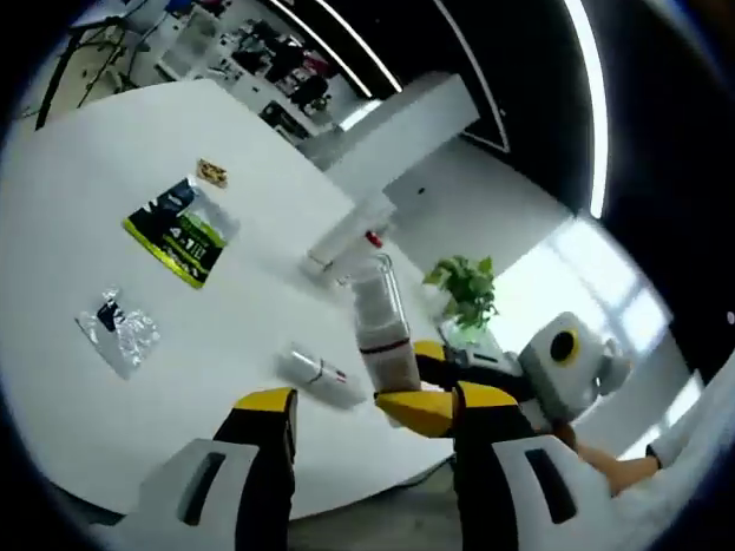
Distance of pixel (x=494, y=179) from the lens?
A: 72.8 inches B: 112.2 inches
B
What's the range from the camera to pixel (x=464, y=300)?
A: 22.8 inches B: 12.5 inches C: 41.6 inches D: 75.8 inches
C
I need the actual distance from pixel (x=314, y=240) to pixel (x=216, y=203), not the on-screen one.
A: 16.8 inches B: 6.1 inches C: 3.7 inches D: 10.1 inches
D
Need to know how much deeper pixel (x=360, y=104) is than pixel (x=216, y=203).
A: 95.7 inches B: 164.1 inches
B
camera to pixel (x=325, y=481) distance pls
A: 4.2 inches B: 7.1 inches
B
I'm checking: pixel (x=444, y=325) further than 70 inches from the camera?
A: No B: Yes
A
